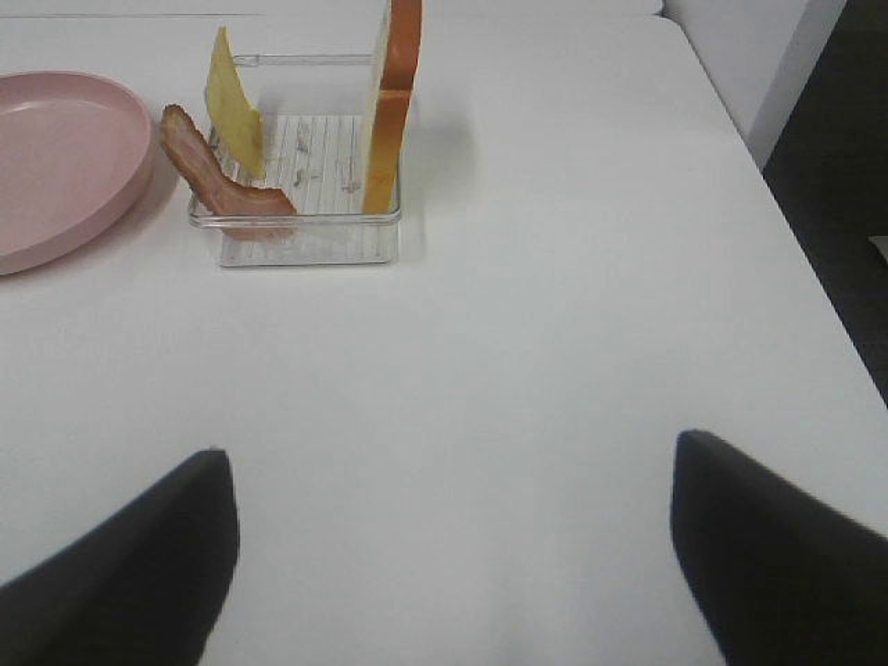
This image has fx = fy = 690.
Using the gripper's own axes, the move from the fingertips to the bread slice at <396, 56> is 2.1 centimetres to the left, 6.5 centimetres up and 34.1 centimetres forward.
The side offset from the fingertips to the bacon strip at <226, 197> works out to 13.2 centimetres to the left.
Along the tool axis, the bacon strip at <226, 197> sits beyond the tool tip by 34.5 centimetres.
